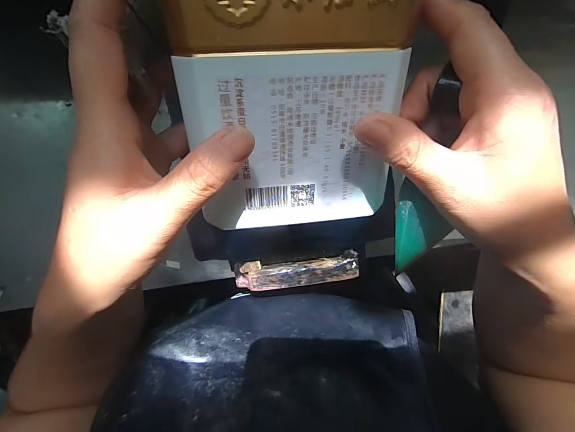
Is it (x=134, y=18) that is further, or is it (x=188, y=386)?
(x=188, y=386)

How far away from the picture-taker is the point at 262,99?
0.438ft

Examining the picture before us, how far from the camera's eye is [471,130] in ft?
0.435

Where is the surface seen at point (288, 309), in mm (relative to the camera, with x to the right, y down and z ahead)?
(1, 80, 251)

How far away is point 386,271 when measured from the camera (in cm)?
36.1

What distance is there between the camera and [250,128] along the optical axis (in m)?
0.140

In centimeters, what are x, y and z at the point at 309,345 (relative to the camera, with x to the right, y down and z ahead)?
(1.7, 9.8, 22.1)

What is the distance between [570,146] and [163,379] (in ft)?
2.045

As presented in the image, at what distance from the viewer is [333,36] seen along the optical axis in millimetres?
124

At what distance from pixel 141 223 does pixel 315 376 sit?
0.151 metres

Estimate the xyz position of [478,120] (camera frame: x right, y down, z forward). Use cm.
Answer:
(8.4, -4.2, 12.9)

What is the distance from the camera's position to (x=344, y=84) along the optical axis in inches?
5.31

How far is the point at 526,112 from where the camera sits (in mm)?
120

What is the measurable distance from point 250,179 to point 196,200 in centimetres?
3.7

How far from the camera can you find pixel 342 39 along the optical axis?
12.6 centimetres

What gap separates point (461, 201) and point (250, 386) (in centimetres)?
16.7

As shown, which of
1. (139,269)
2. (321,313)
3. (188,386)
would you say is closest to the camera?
(139,269)

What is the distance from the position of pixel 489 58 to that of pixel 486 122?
2.6cm

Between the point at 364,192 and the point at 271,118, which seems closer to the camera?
the point at 271,118

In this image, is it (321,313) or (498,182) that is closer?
(498,182)

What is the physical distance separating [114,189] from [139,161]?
0.64 inches

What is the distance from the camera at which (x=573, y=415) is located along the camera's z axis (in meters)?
0.200

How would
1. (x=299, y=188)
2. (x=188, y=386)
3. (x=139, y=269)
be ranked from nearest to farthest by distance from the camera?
(x=139, y=269) < (x=299, y=188) < (x=188, y=386)
